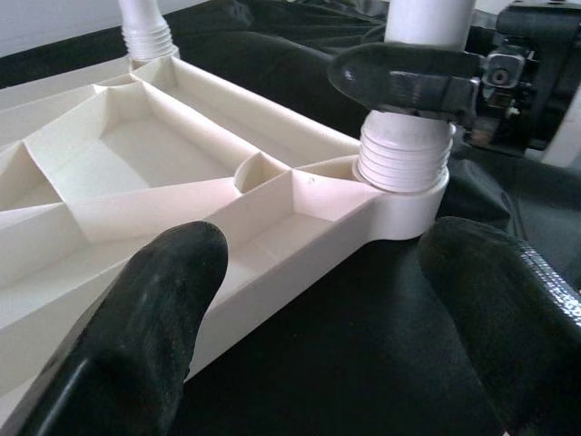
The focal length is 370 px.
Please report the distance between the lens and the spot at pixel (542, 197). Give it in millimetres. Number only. 276
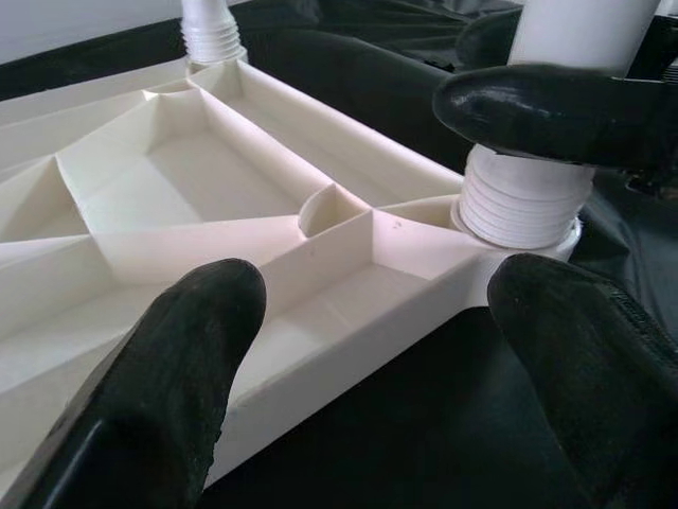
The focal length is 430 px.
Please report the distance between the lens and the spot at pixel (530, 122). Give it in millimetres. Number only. 109
